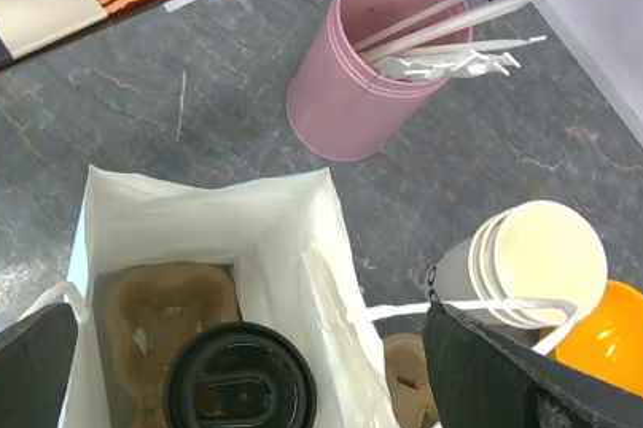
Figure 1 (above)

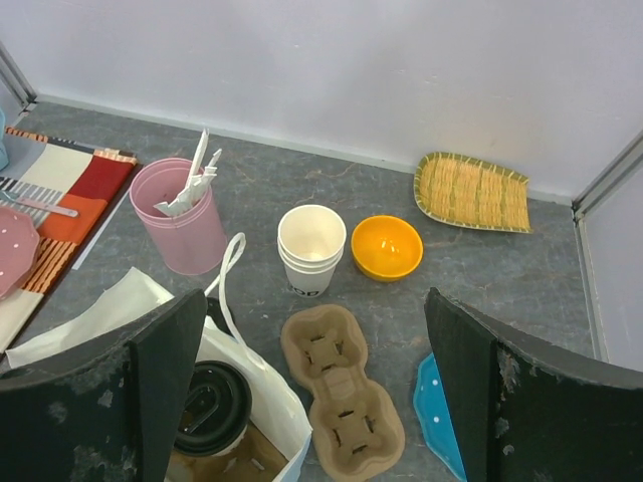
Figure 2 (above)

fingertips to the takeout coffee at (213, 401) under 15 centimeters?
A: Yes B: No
B
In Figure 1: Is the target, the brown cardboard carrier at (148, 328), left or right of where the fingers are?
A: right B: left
B
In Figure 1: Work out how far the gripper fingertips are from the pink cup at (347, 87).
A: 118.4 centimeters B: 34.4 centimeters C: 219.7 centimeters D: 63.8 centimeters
B
